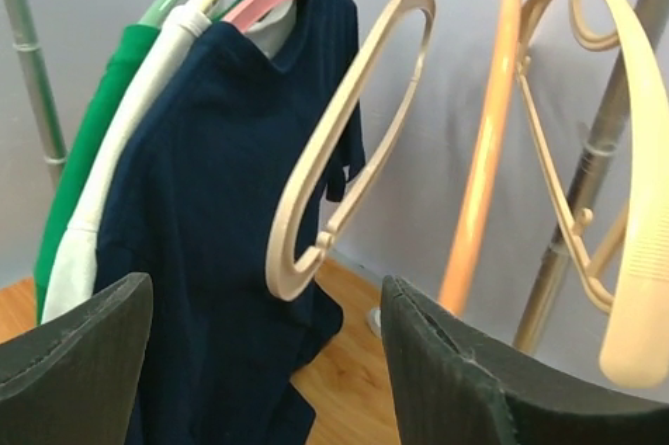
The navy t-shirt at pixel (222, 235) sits 20.4 cm from the gripper's fingertips.
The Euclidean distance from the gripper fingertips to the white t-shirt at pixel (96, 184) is 14.8 cm.
